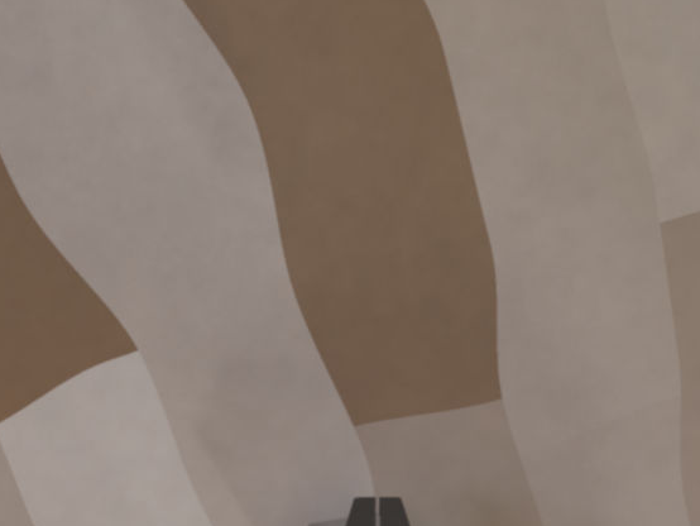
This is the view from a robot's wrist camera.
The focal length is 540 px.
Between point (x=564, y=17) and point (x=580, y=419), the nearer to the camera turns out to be point (x=564, y=17).
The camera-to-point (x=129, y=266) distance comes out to 5.3 inches.
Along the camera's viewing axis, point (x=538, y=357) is 5.8 inches out.
